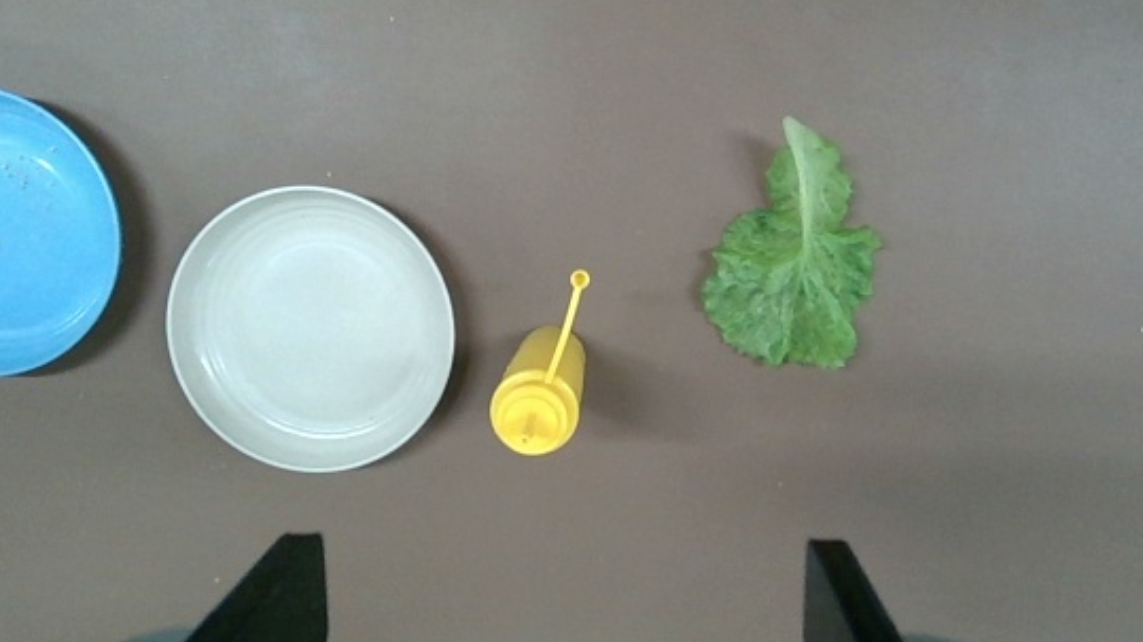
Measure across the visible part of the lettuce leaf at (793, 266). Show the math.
Physical span ~ 15.5 cm
Edges: (767, 360), (829, 140)
Apparent span = sqrt((829 - 767)**2 + (360 - 140)**2) = 229 px
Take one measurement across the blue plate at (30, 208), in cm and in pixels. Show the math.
Physical span ~ 18.2 cm
Edges: (31, 104), (31, 369)
Apparent span = 369 - 104 = 265 px
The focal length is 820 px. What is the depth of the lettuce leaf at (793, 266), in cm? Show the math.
Depth = focal length * physical span / apparent span = 820 * 15.5 / 229 = 55.5 cm
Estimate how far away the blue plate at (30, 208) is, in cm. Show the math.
Depth = focal length * physical span / apparent span = 820 * 18.2 / 265 = 56.3 cm
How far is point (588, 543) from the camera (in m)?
0.60
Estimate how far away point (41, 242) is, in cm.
56.7
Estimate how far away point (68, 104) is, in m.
0.57
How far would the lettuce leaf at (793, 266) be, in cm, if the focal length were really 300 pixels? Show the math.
Depth = focal length * physical span / apparent span = 300 * 15.5 / 229 = 20.3 cm
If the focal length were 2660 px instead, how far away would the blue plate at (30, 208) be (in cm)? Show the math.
Depth = focal length * physical span / apparent span = 2660 * 18.2 / 265 = 182.7 cm
